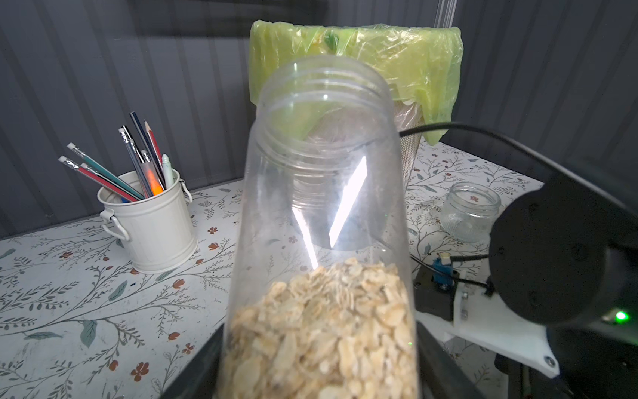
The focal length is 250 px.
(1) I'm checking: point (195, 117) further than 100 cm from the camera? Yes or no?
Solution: No
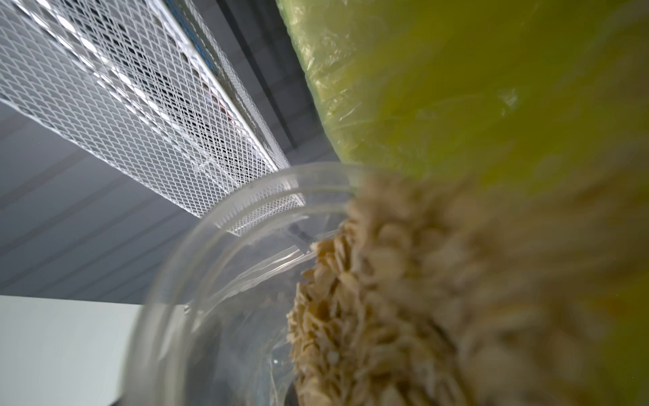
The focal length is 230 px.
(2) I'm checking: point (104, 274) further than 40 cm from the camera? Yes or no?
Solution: Yes
